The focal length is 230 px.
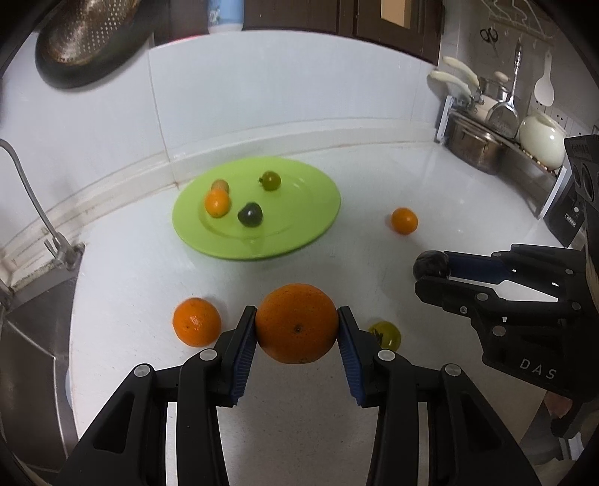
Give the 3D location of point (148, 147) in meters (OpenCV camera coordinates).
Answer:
(-0.241, -0.173, 0.288)

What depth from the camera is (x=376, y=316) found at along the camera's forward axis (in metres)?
0.20

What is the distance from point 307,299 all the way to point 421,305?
0.16 meters

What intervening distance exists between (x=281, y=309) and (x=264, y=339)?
0.02 m

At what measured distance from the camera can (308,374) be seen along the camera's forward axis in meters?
0.16

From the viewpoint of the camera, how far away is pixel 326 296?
108mm

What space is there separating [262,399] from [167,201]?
1.011 feet

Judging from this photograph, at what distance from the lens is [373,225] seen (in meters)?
0.28

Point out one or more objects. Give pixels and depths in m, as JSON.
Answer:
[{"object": "pot rack", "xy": [444, 119], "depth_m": 0.479}]

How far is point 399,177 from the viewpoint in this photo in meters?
0.37

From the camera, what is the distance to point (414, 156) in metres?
0.45

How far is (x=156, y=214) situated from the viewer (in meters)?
0.29

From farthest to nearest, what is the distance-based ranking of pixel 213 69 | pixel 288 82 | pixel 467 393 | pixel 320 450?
pixel 288 82
pixel 213 69
pixel 320 450
pixel 467 393

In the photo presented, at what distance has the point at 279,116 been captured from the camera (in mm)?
361

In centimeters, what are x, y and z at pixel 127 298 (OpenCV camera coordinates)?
(-18.5, 4.9, 19.8)

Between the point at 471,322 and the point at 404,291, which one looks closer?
the point at 471,322

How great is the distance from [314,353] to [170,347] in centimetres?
14.5

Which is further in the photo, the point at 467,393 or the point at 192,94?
the point at 192,94
